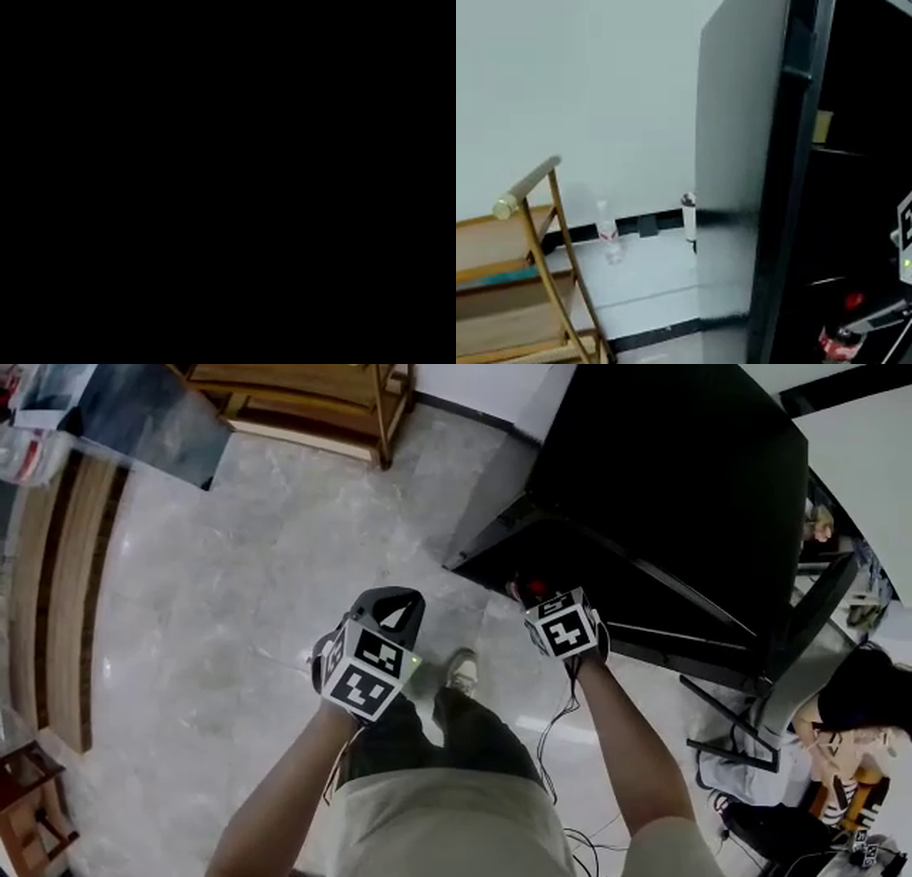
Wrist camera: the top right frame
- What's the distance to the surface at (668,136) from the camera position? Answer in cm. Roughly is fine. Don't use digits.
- Ninety-four centimetres.
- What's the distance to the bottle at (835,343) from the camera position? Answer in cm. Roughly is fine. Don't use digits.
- Twenty-two centimetres.
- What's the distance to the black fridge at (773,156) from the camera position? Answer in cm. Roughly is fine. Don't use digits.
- Eighteen centimetres.
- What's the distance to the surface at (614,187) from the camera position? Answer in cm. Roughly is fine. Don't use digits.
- Ninety-five centimetres.
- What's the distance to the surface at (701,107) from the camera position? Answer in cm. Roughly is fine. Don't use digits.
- Forty-six centimetres.
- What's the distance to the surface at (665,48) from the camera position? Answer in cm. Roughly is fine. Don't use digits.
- Eighty-five centimetres.
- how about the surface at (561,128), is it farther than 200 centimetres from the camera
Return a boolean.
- False
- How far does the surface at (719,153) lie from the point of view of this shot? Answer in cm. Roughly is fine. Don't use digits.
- Thirty-three centimetres.
